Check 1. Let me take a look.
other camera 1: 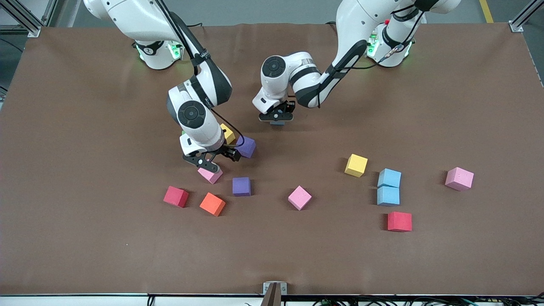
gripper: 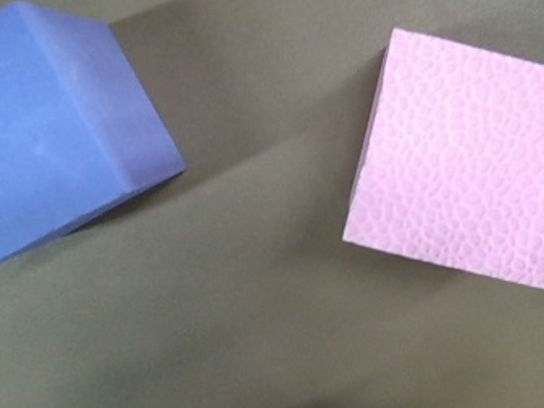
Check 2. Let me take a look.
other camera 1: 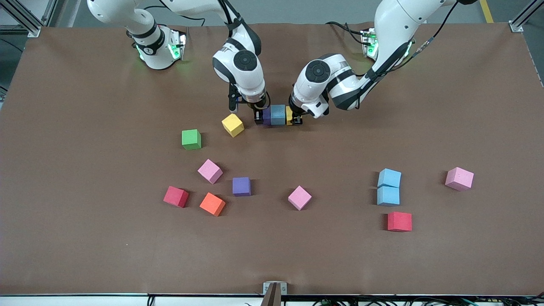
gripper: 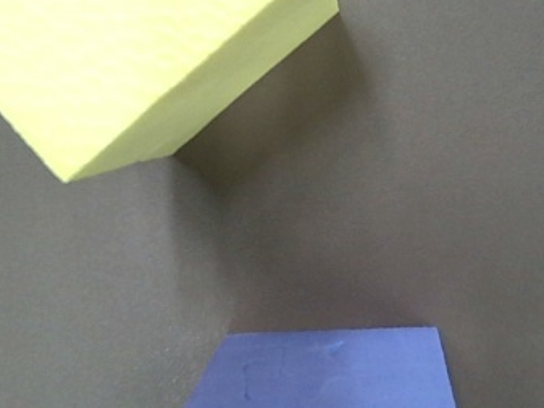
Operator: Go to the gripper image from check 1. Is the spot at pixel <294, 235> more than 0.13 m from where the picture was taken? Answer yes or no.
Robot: yes
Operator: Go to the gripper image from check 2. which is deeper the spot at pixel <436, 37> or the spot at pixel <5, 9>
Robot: spot at pixel <436, 37>
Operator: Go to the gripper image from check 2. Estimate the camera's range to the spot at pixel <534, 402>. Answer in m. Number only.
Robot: 0.175
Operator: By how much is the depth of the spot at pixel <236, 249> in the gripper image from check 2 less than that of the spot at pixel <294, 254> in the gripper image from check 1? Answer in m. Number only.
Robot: 0.063
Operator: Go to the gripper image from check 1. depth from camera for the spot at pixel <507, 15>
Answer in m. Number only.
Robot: 0.214
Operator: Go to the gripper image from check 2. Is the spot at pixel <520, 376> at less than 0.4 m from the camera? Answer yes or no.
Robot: yes
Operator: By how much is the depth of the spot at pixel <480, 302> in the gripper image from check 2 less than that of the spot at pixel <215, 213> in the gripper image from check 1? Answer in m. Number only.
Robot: 0.072
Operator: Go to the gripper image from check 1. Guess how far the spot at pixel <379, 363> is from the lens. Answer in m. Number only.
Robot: 0.244
